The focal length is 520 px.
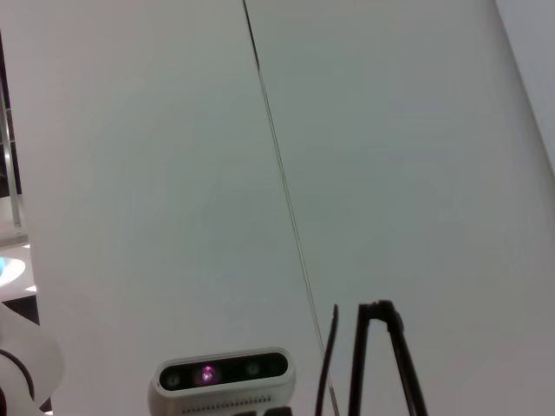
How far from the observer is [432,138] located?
2.254 ft

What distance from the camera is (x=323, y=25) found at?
71.4cm

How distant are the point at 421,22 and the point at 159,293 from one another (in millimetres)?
496

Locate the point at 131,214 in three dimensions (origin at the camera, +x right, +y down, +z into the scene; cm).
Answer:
(-19.7, 0.7, 68.3)

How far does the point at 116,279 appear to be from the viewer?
26.35 inches

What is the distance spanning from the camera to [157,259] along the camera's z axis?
673mm

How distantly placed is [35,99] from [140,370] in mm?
386

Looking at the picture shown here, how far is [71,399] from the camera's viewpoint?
0.64 meters

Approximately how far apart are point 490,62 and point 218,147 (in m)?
0.38

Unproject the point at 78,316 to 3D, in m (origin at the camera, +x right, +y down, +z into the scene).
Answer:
(-0.256, 0.134, 0.661)

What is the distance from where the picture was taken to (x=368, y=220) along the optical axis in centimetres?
67.5

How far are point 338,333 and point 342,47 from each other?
0.38 metres

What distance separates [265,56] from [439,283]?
1.230ft

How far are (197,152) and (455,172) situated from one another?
337 millimetres

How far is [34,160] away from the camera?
2.293 feet

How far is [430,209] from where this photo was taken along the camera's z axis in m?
0.68

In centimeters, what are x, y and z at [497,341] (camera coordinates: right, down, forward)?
(26.3, 16.4, 65.3)

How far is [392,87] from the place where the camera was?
0.70 metres
